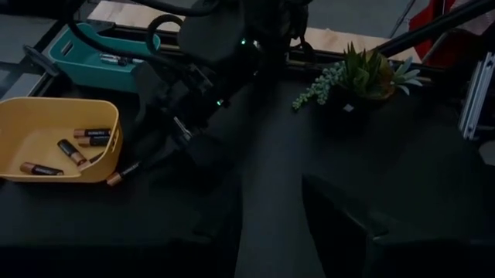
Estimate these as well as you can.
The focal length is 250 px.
Query: Operator check: the black-and-copper Duracell battery located at x=29, y=168 left or right of TCP?
Result: left
Query: From the wrist camera view, how far is the copper-ended battery located at x=91, y=132 from the fingertips? Use cm.
Result: around 34.6 cm
Query: what's the forward distance to the black-and-copper Duracell battery located at x=29, y=168 from the fingertips along the tool axis
Use cm.
Result: around 19.3 cm
